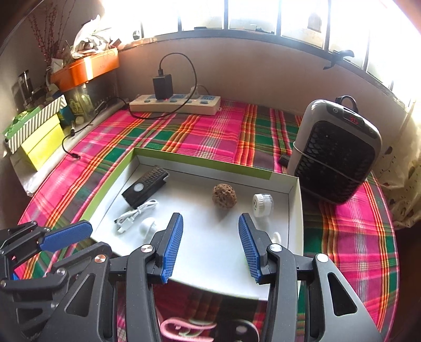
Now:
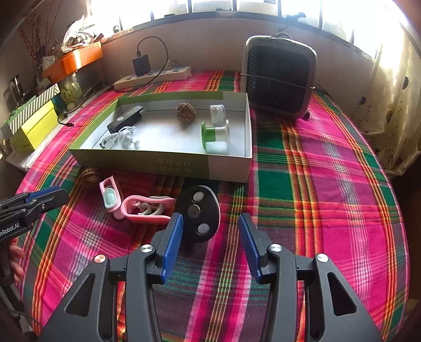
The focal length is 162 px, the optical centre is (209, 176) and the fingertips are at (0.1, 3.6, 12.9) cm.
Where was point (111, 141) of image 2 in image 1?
[129, 221]
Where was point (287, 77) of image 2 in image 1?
[347, 167]
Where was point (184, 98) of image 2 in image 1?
[221, 169]
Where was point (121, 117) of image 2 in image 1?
[140, 184]
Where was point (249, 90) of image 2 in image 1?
[299, 169]
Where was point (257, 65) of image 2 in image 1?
[319, 145]
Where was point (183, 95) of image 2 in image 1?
[220, 166]
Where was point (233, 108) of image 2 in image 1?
[277, 189]
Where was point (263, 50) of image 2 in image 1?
[330, 128]
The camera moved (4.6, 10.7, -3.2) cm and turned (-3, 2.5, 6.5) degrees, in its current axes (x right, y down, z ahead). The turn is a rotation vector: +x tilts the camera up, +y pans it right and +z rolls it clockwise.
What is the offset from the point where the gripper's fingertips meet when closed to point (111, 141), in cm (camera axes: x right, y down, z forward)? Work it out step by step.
Same point in image 1: (129, 221)
Lens distortion: too large to triangulate
Depth by eye ≈ 20.3 cm
Right of the camera ≈ -14.3 cm
Down from the camera ≈ -5.1 cm
Offset = (right, down, depth) - fingertips = (-14.3, -5.1, 20.3) - (0.1, 3.6, 12.9) = (-14.4, -8.7, 7.4) cm
Between the fingers? no
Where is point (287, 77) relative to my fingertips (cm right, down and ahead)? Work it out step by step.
Same point in image 1: (347, 167)
Lens distortion: too large to triangulate
Depth by eye ≈ 18.1 cm
Right of the camera ≈ 11.3 cm
Down from the camera ≈ -14.3 cm
Offset = (right, down, depth) - fingertips = (11.3, -14.3, 18.1) - (0.1, 3.6, 12.9) = (11.2, -17.9, 5.2) cm
Between the fingers? no
